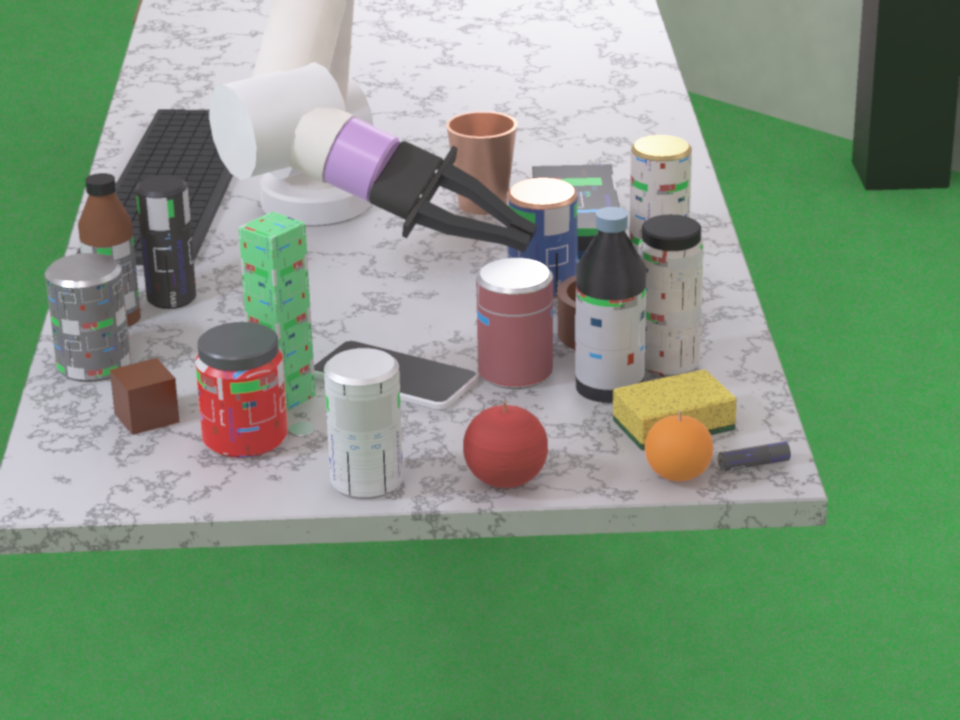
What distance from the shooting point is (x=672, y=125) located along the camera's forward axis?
2.725 metres

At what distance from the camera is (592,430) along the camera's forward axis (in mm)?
2052

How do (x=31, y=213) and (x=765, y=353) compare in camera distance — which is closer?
(x=765, y=353)

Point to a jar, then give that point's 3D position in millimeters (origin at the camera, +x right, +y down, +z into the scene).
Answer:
(672, 293), at (185, -64, 2093)

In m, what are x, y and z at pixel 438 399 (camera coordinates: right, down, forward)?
(-0.040, 0.038, 2.093)

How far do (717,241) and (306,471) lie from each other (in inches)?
25.36

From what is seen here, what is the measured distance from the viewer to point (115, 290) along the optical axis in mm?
2124

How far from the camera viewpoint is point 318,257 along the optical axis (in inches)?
94.48

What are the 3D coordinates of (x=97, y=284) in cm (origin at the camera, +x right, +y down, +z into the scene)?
(-37.0, -7.3, 210.5)

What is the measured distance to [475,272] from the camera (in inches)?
92.89

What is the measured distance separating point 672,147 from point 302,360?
1.676 feet

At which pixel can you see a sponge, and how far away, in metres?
(670,399), 2.030 metres

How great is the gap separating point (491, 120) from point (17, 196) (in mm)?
2355

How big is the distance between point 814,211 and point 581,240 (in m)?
2.213

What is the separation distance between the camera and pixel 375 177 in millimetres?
2152

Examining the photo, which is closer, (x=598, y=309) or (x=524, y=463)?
(x=524, y=463)

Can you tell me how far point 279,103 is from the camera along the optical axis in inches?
84.70

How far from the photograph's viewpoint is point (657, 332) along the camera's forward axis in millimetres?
2116

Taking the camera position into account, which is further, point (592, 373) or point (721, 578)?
point (721, 578)
